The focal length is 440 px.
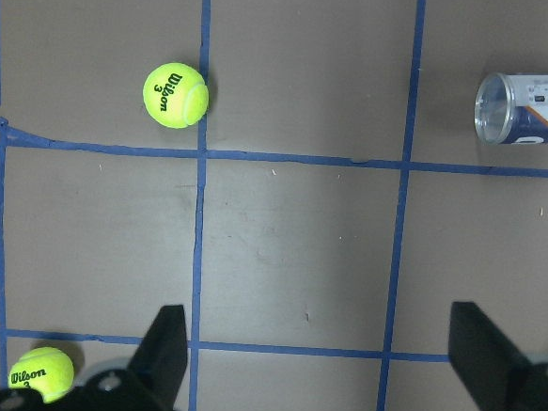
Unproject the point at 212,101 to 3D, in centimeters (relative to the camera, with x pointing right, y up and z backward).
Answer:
(-7.0, 11.9, -50.5)

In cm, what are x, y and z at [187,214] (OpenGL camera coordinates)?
(-10.2, -1.1, -52.5)

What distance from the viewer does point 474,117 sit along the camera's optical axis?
0.501m

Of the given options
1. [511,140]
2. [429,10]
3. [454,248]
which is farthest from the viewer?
[454,248]

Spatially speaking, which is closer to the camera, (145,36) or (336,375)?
(145,36)

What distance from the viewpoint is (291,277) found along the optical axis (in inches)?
21.04

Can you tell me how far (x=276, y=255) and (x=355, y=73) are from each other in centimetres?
23.0

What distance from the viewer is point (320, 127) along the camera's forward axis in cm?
50.6

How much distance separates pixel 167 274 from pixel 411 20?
0.408 metres

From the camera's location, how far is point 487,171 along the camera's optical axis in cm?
51.0

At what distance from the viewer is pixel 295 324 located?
544 mm

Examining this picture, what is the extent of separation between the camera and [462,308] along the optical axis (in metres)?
0.133

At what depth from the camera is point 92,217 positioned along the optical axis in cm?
52.9

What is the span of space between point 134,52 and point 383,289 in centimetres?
40.1

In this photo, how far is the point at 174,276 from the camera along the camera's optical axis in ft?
1.763

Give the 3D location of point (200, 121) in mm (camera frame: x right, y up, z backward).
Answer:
(-84, 96, -508)

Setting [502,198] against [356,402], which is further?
[356,402]

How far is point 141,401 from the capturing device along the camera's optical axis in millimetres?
92

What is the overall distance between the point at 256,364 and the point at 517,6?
51.9 cm

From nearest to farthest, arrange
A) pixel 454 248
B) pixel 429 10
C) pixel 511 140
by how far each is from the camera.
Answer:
pixel 511 140
pixel 429 10
pixel 454 248

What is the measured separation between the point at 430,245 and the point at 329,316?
0.491ft

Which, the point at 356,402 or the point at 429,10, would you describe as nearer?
the point at 429,10

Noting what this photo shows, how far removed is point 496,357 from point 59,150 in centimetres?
52.0
